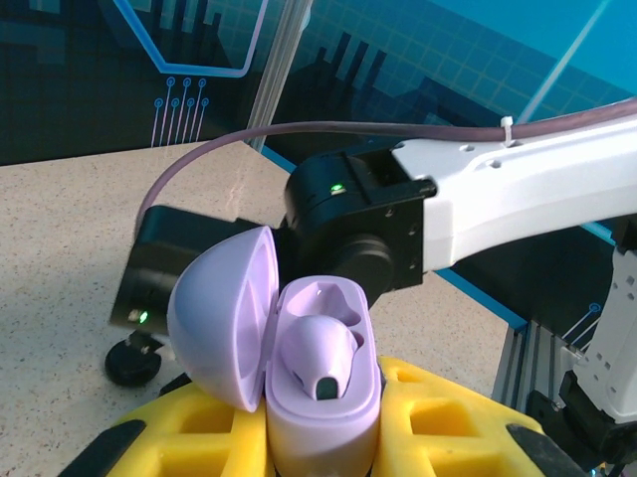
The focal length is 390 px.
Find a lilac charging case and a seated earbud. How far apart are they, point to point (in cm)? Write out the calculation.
Lilac charging case: pixel (231, 323), depth: about 6.7 cm
Seated earbud: pixel (319, 347), depth: about 6.8 cm
Difference across the image: about 1.6 cm
Depth difference = 6.8 - 6.7 = 0.1 cm
Total distance = sqrt(difference across the image^2 + depth difference^2) = sqrt(1.6^2 + 0.1^2) = 1.6 cm
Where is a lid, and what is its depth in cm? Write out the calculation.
Position in the image: (224, 297)
Opposite edges: (170, 304), (266, 320)
Apparent span = sqrt((266 - 170)^2 + (320 - 304)^2) = 97 px
Physical span: about 1.9 cm
Distance = focal length * physical span / apparent span = 390 * 1.9 / 97 = 7.6 cm
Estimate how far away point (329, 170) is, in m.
0.209
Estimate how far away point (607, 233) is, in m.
0.645
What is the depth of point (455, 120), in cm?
72.4
